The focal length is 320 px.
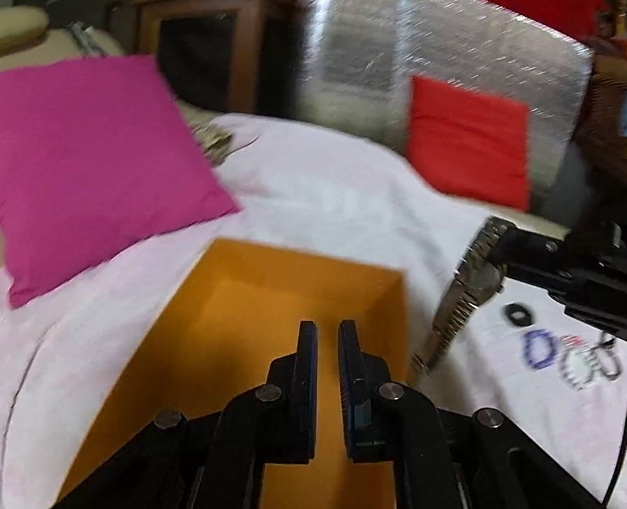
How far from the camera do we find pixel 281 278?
342 millimetres

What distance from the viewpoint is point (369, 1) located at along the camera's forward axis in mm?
760

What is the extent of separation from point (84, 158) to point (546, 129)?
4.093ft

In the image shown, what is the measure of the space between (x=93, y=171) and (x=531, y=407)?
1.894 feet

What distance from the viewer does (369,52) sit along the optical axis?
86.6cm

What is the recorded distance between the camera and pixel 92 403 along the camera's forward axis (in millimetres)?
215

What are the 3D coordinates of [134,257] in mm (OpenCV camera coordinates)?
(-235, 6, 378)

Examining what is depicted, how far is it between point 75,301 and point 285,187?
414mm

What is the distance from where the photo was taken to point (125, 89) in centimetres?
40.2

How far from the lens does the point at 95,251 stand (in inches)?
13.53

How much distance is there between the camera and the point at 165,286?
1.149 ft

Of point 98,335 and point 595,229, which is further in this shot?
point 98,335

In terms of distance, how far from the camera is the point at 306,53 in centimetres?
90.3

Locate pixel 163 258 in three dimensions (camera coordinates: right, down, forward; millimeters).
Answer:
(-197, 6, 391)

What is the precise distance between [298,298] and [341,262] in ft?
0.223

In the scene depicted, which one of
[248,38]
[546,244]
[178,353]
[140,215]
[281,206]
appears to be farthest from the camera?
[248,38]

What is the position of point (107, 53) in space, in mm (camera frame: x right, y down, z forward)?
(-565, -538, 612)

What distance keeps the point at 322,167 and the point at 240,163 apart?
0.161 metres

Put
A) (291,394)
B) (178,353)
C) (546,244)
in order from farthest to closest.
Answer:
1. (178,353)
2. (546,244)
3. (291,394)

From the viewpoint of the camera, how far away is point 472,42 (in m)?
0.758

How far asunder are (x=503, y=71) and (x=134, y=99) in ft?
3.378

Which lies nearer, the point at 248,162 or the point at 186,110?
the point at 248,162

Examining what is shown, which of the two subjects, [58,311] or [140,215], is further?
[140,215]
